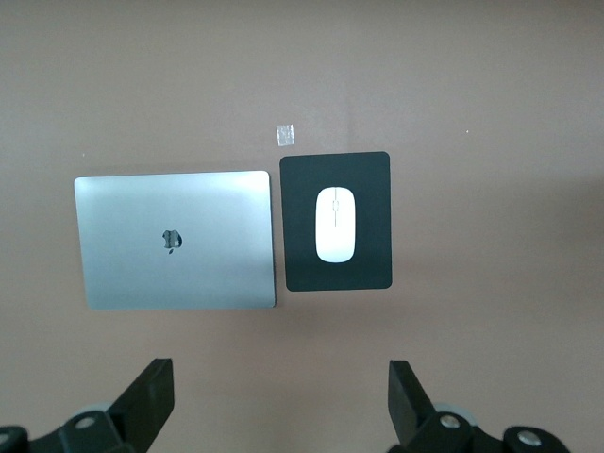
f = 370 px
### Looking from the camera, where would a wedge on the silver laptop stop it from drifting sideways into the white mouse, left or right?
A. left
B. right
B. right

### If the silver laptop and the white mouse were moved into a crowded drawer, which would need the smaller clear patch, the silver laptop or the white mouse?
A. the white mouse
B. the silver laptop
A. the white mouse

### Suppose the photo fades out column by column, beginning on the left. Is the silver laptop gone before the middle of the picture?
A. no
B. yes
B. yes

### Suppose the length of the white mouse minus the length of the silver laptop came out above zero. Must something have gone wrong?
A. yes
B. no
A. yes

